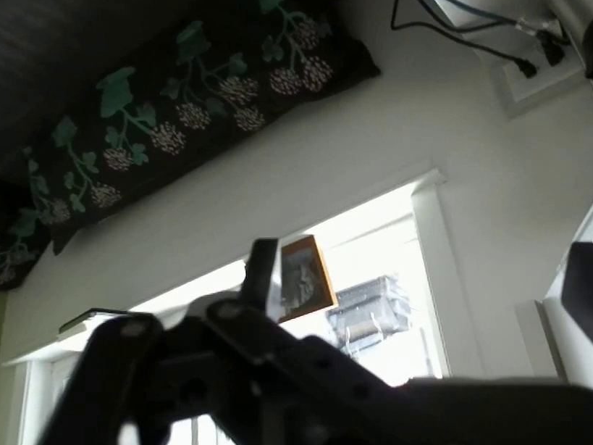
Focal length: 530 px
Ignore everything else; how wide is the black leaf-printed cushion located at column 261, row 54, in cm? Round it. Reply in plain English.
About 31 cm, judging by the image.

